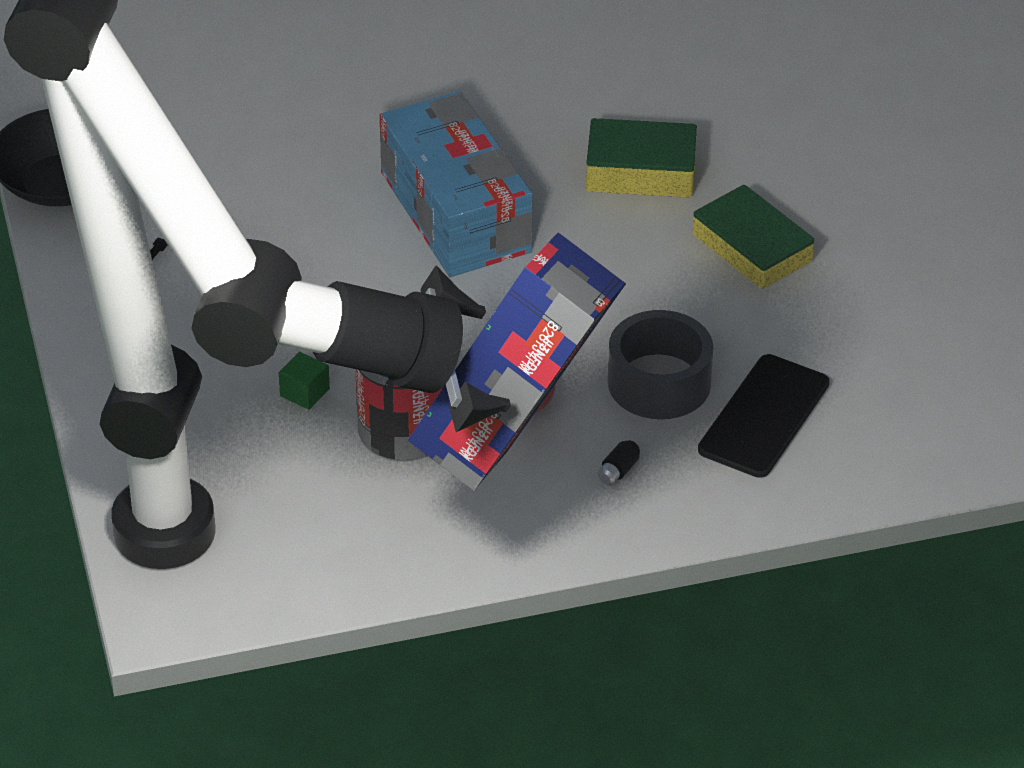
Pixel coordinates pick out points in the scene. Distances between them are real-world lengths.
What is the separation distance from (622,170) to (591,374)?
0.259 meters

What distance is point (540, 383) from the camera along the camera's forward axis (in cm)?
267.1

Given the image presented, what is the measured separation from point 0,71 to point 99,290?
0.760 meters

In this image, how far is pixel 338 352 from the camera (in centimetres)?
261.7

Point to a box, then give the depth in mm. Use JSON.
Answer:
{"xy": [456, 183], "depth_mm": 3172}

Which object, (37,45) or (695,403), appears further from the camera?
(695,403)

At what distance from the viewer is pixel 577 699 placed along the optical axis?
368.3 centimetres

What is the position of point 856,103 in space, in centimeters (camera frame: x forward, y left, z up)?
(338.2, -35.2, 28.6)

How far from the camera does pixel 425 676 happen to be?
3706 millimetres

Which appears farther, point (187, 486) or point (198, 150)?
point (198, 150)

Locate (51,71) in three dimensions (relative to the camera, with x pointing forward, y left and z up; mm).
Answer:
(2544, 354, 240)

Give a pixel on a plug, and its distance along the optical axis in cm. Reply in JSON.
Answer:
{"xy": [619, 462], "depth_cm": 298.5}

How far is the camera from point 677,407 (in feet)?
10.001

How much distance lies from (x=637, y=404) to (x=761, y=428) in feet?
0.381

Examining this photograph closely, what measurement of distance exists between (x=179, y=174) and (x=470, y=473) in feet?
1.221

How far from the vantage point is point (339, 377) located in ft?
10.151

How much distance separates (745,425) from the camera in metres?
3.039

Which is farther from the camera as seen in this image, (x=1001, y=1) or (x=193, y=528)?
(x=1001, y=1)

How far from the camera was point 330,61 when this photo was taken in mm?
3428
